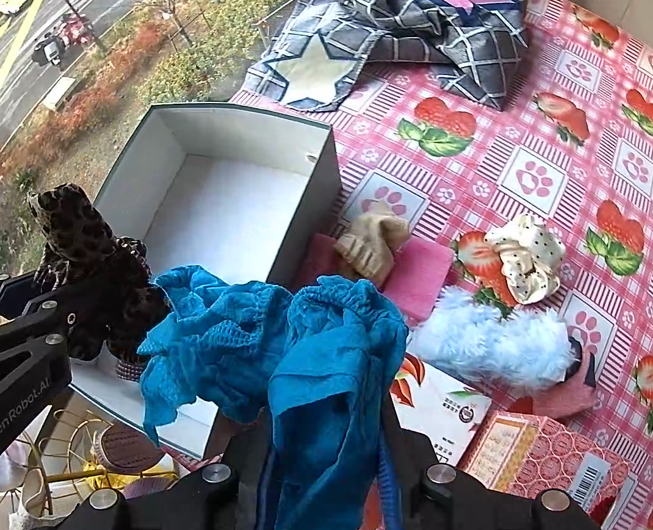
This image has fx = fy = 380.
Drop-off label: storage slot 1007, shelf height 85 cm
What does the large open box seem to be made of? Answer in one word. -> Cardboard
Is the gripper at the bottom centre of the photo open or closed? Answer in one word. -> Closed
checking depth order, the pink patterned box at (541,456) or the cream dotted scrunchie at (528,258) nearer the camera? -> pink patterned box
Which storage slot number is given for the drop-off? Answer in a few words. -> Slot 1007
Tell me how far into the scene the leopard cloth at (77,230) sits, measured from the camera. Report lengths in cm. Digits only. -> 13.5
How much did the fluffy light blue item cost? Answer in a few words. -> Can't tell from the photo
